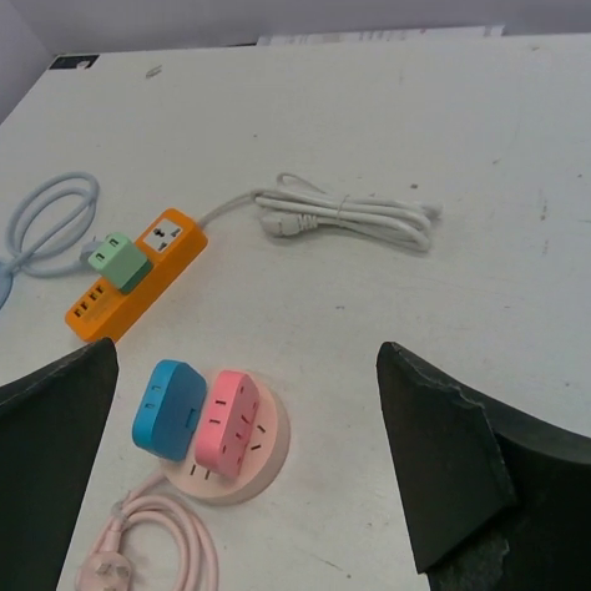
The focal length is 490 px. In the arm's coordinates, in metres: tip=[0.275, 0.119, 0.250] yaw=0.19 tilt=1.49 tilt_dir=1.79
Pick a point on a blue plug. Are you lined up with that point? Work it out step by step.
Blue plug: pixel (167, 417)
Spot straight below the gripper: (370, 506)
Gap right in the image ≈ -0.120 m
Gap up in the image ≈ 0.052 m
Image right, in the arm's axes = (cos(yaw), sin(yaw)) = (cos(0.19), sin(0.19)) = (0.982, 0.189)
Image up, in the arm's axes = (-sin(yaw), cos(yaw)) = (-0.189, 0.982)
Move = gap right × image right + gap up × image up = -0.120 × (0.982, 0.189) + 0.052 × (-0.189, 0.982) = (-0.128, 0.028) m
Goal = tip + move = (0.275, 0.119) + (-0.128, 0.028) = (0.147, 0.147) m
Distance to move = √((-0.128)² + 0.028²) = 0.131 m
Lined up (within 0.02 m)? 0.131 ≥ 0.02, so no
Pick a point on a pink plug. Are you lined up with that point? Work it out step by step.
Pink plug: pixel (233, 398)
Spot straight below the gripper: (370, 506)
Gap right in the image ≈ -0.067 m
Gap up in the image ≈ 0.054 m
Image right, in the arm's axes = (cos(yaw), sin(yaw)) = (cos(0.19), sin(0.19)) = (0.982, 0.189)
Image up, in the arm's axes = (-sin(yaw), cos(yaw)) = (-0.189, 0.982)
Move = gap right × image right + gap up × image up = -0.067 × (0.982, 0.189) + 0.054 × (-0.189, 0.982) = (-0.076, 0.040) m
Goal = tip + move = (0.275, 0.119) + (-0.076, 0.040) = (0.199, 0.159) m
Distance to move = √((-0.076)² + 0.040²) = 0.086 m
Lined up (within 0.02 m)? 0.086 ≥ 0.02, so no
